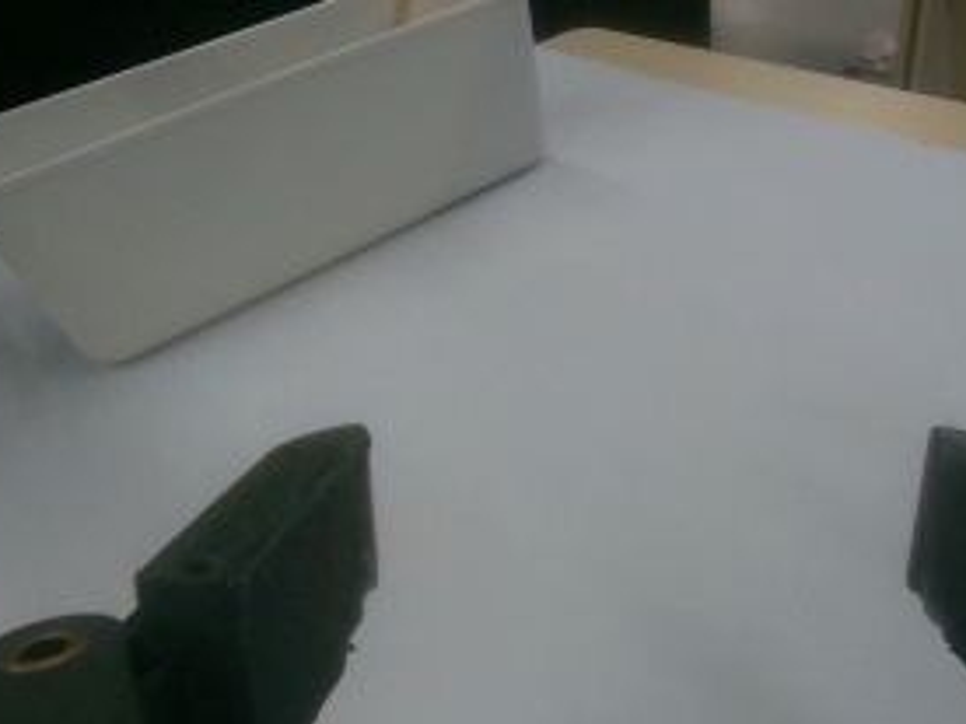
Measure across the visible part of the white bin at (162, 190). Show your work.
True span ~ 25.7 cm
Edges: (0, 257), (533, 74)
Span in the image = sqrt((533 - 0)**2 + (257 - 74)**2) = 564 px
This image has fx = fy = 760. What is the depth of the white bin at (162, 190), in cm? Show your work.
Depth = focal length * true span / span in the image = 760 * 25.7 / 564 = 34.6 cm
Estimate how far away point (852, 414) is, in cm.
26.1
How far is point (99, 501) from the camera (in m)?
0.29
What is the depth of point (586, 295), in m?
0.34
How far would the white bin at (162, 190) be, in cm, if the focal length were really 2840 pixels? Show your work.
Depth = focal length * true span / span in the image = 2840 * 25.7 / 564 = 129.4 cm
